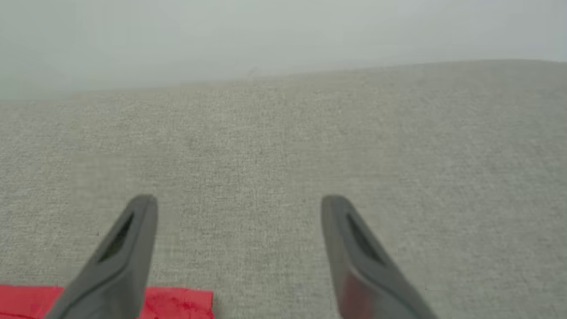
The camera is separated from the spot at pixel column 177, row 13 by 481 mm.
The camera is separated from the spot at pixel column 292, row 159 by 266 mm.
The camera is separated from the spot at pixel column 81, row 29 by 482 mm.
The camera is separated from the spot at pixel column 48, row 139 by 294 mm.
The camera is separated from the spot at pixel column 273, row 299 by 188 mm.
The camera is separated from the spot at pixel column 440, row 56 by 540 mm.
